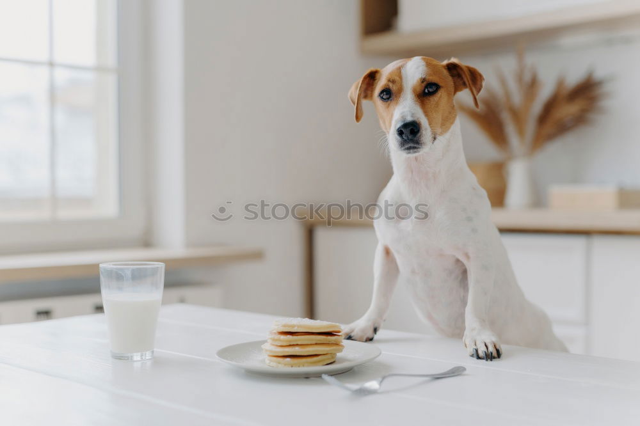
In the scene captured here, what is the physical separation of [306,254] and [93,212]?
2.73 feet

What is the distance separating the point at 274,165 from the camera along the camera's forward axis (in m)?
2.61

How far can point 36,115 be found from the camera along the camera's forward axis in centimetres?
219

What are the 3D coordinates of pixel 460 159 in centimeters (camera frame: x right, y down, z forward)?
(24, -9, 117)

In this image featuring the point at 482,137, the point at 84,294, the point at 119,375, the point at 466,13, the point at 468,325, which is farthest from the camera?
the point at 482,137

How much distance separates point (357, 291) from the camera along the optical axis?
2.57 m

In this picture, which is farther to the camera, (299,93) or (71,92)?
(299,93)

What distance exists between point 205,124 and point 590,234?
1283mm

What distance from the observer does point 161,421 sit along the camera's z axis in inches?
26.1

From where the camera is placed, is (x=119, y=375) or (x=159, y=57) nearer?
(x=119, y=375)

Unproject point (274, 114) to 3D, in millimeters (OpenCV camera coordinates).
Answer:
(-169, -367, 2604)

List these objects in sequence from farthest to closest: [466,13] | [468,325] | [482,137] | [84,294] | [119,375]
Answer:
[482,137] → [466,13] → [84,294] → [468,325] → [119,375]

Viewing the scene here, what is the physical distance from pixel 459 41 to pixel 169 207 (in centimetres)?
124

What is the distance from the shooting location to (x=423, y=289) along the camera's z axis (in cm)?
122

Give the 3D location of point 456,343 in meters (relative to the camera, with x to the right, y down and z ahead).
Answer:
(0.21, 0.20, 1.07)

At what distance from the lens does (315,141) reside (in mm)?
2770

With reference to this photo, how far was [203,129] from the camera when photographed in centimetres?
238

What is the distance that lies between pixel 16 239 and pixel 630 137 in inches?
83.5

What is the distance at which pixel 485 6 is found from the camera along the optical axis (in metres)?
2.49

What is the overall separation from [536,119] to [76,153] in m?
1.66

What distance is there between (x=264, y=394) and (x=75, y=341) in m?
0.43

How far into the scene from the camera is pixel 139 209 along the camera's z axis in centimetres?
244
